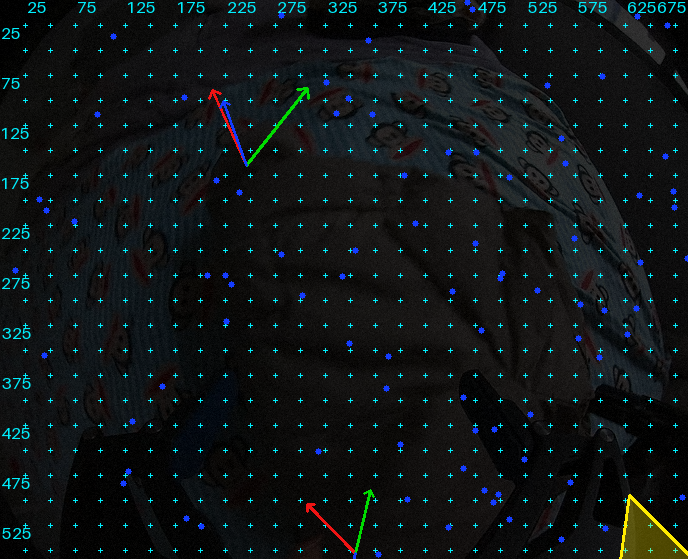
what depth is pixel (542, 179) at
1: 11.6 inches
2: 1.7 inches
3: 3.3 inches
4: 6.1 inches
1
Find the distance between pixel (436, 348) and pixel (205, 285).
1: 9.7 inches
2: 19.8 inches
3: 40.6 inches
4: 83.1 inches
1
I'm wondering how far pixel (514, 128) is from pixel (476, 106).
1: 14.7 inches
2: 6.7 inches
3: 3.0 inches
3
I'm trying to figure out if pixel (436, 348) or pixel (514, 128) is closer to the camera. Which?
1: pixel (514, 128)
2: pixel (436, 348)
2
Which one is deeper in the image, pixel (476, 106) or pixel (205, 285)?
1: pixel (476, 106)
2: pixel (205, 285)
1
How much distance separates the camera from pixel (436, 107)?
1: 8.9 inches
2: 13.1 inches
2
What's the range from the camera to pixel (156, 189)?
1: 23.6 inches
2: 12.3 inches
2
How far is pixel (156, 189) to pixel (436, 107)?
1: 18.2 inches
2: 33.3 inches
1
